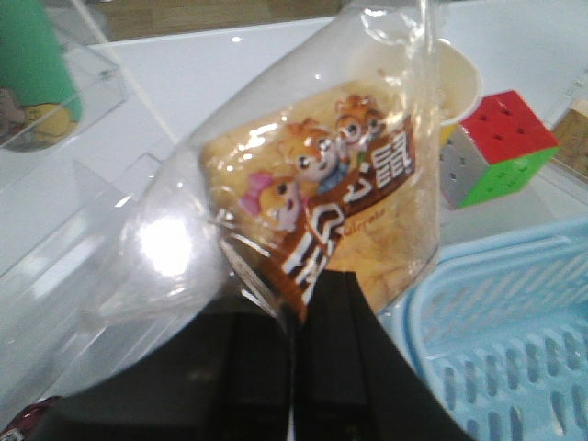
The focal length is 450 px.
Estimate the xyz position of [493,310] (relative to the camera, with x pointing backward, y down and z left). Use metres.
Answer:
(-0.383, 0.093, -0.168)

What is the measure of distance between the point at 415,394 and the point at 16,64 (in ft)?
0.91

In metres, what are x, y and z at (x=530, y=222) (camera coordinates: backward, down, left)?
(-0.529, 0.026, -0.275)

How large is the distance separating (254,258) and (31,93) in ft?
0.82

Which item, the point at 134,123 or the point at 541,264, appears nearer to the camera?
the point at 541,264

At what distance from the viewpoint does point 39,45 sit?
10.49 inches

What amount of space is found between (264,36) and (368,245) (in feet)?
2.04

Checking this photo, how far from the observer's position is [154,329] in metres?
0.44

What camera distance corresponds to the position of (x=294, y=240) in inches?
3.85

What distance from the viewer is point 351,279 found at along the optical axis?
0.360 feet

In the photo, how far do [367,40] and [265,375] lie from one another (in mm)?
93

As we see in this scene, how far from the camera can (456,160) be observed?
19.63 inches

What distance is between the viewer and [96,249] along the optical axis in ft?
1.59

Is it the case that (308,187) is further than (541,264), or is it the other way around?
(541,264)

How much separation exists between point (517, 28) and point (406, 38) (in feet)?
2.35

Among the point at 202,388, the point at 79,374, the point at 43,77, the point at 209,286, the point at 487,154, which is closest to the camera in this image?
the point at 202,388

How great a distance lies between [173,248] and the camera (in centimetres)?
10.4

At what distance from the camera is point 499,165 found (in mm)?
463

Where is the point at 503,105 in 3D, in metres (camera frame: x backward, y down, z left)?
(-0.502, -0.105, -0.231)

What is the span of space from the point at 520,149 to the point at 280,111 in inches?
16.93

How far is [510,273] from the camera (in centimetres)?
32.1

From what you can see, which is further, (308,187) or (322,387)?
(308,187)

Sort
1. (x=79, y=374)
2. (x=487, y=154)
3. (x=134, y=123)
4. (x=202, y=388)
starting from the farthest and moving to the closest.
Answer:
(x=134, y=123)
(x=487, y=154)
(x=79, y=374)
(x=202, y=388)
